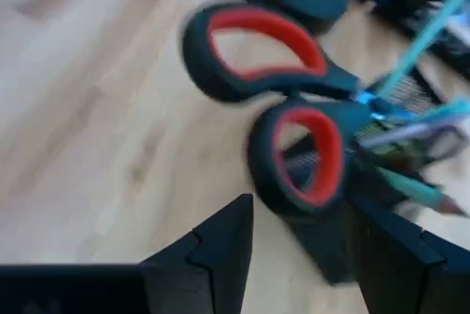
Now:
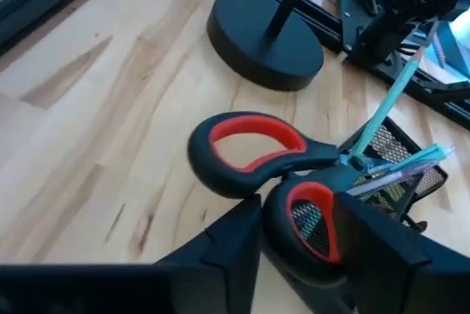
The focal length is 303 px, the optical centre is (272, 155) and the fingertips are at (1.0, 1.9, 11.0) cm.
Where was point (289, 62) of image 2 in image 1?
[312, 2]
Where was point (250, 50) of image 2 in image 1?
out of view
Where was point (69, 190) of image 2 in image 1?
[63, 112]
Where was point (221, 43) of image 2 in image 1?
out of view
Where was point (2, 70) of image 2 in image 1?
out of view
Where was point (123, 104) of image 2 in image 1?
[127, 27]
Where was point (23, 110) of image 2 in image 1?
[19, 20]
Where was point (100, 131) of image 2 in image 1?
[101, 53]
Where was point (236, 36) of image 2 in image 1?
out of view
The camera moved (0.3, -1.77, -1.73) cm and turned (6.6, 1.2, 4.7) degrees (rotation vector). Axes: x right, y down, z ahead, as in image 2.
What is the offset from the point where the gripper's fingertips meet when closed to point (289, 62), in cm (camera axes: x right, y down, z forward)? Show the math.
Match in image 1: (312, 2)
Lens distortion: small
Corrected for the turn = (312, 2) rotated by (-6.6, -1.2, -4.7) degrees = (293, 41)
Shift in y = 41 − 62 = -21 px
Pixels from centre = 41 − 155 = -114 px
Depth = (focal length × move down − pixels from centre × move ahead) ÷ shift = (303 × (-1.77) − (-114) × (-1.73)) ÷ (-21) = (-536.31 − 197.22) ÷ (-21) = -733.53 ÷ (-21) = 34.9 cm
Right of the camera = (x − centre x) × depth ÷ focal length = (289 − 272) × 34.9 ÷ 303 = 2.0 cm
Down from the camera = (y − centre y) × depth ÷ focal length = (62 − 155) × 34.9 ÷ 303 = -10.7 cm
Offset = (right, down, depth) − fingertips = (2.0, -10.7, 34.9) − (1.0, 1.9, 11.0) = (1.0, -12.6, 23.9) cm
Between the fingers? no
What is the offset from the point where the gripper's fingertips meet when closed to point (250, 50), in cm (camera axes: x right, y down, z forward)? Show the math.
Match in image 1: out of view, so can't triangulate
Estimated depth ≈ 32.4 cm
Right of the camera = (x − centre x) × depth ÷ focal length = (250 − 272) × 32.4 ÷ 303 = -2.4 cm
Down from the camera = (y − centre y) × depth ÷ focal length = (50 − 155) × 32.4 ÷ 303 = -11.2 cm
Offset = (right, down, depth) − fingertips = (-2.4, -11.2, 32.4) − (1.0, 1.9, 11.0) = (-3.4, -13.1, 21.4) cm
Between the fingers? no
